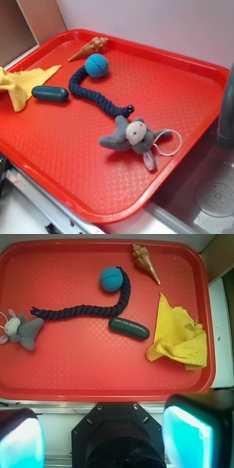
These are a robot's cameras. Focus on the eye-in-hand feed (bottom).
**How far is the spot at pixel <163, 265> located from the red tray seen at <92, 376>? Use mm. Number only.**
268

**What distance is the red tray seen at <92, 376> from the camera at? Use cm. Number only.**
29.8

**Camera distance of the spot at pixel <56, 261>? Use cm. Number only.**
31.5

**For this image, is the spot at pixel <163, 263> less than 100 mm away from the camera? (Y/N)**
N.

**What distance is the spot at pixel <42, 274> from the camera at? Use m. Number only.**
0.310

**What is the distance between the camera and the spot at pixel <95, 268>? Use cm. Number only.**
32.2

